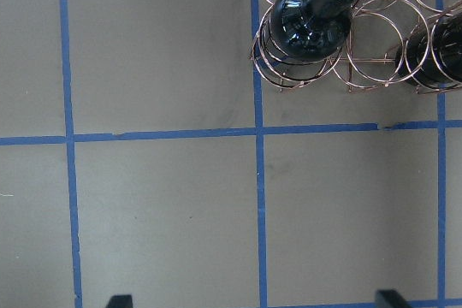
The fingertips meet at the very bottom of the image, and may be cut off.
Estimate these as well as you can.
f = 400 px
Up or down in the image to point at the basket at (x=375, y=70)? up
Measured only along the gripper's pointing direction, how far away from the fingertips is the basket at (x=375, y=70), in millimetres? ~360 mm
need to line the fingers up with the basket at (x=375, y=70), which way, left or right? right
